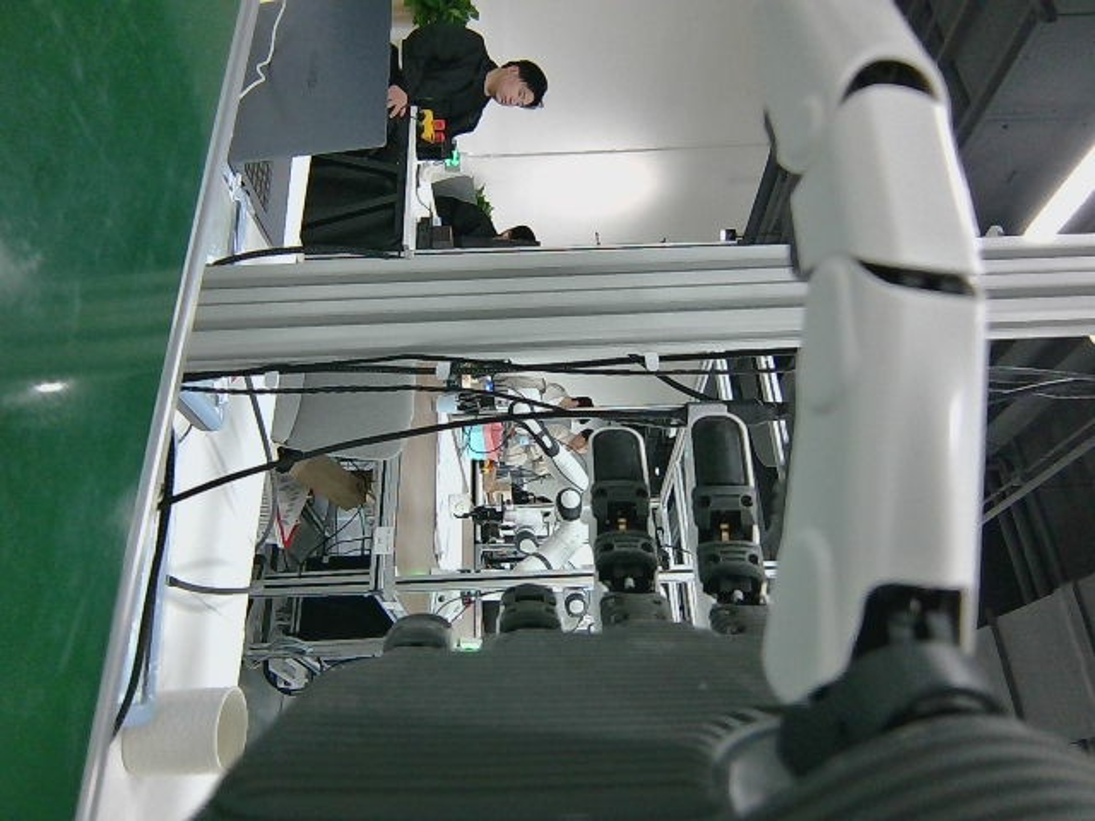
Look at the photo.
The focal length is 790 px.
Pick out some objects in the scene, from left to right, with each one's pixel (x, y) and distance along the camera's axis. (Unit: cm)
1. white paper roll: [189, 731]; 77.2 cm
2. gray laptop: [324, 88]; 113.0 cm
3. aluminum profile beam: [555, 303]; 47.9 cm

